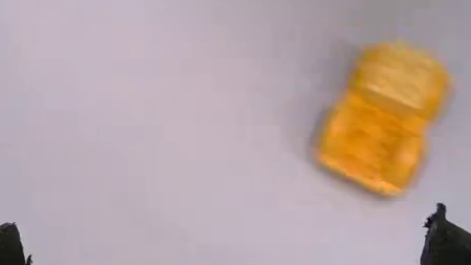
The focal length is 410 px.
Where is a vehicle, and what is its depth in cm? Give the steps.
Location: (384, 118)
Edge pixels: (352, 181), (418, 49)
Size in pixels = √((418 - 352)² + (181 - 49)²) = 148 px
Actual size ≈ 9.3 cm
Distance from the camera = focal length · actual size / size in pixels = 410 · 9.3 / 148 = 25.8 cm
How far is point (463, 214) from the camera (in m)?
0.243
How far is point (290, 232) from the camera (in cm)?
25.1
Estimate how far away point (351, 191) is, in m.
0.258
